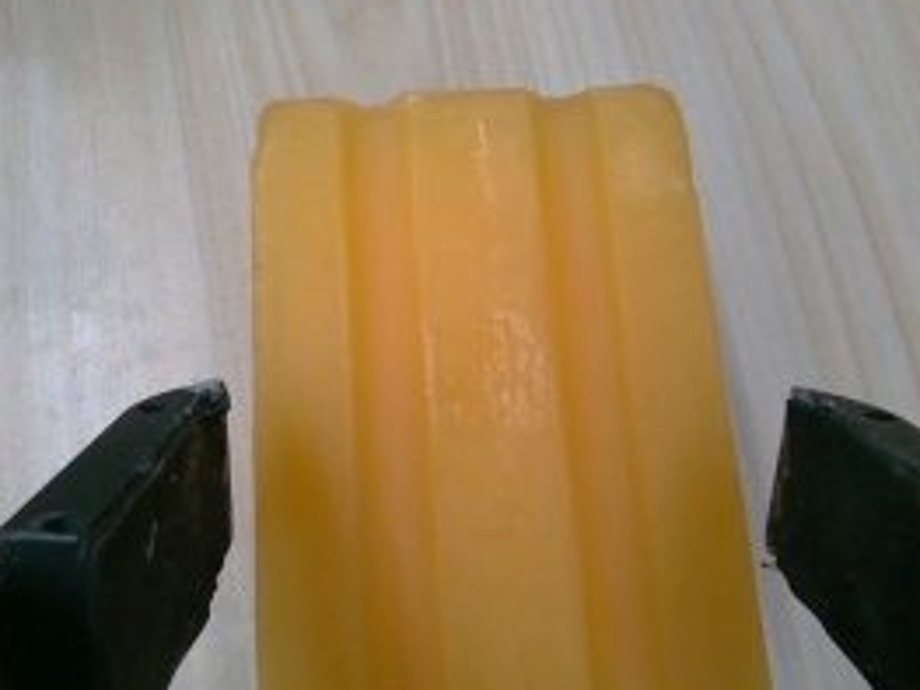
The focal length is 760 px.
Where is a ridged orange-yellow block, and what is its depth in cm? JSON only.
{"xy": [512, 625], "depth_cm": 10.7}
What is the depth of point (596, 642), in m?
0.107
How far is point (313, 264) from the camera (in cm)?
11.8
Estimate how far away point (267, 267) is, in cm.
11.8
